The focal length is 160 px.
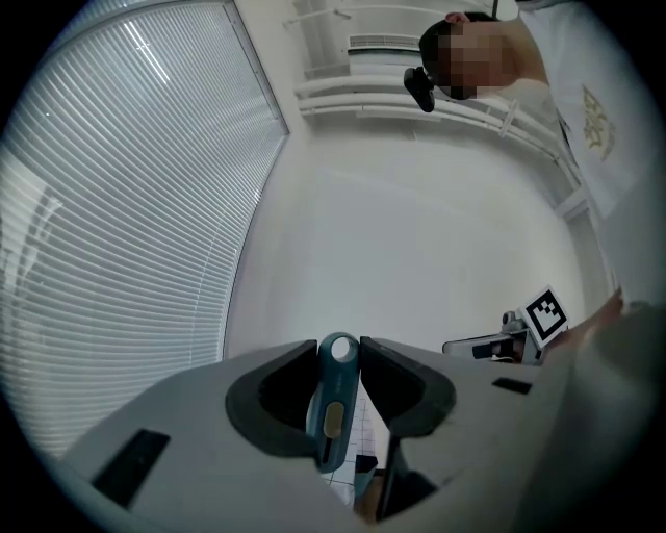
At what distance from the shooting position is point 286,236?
1036mm

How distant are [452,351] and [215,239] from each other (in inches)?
32.74

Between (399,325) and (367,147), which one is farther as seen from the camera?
(367,147)

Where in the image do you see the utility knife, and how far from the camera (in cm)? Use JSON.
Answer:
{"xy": [334, 401], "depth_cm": 8.5}

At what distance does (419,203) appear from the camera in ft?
3.12

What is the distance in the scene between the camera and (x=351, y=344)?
0.10 m

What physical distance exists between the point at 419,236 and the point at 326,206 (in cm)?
65.0

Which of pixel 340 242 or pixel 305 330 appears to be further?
pixel 340 242

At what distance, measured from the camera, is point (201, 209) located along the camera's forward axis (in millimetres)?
493

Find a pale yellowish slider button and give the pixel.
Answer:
(331, 421)

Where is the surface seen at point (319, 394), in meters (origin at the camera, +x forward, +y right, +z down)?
(0.086, -0.009, 0.085)

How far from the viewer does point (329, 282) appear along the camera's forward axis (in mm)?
894

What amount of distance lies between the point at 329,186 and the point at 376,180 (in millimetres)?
353

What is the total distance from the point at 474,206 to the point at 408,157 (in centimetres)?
65.2

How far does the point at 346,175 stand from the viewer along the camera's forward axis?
3.680ft

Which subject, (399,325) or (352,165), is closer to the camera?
(399,325)

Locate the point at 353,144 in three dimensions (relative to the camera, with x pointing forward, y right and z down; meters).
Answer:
(1.239, 0.177, -1.123)

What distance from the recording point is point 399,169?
106.5 centimetres

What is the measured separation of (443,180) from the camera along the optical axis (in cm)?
97.7
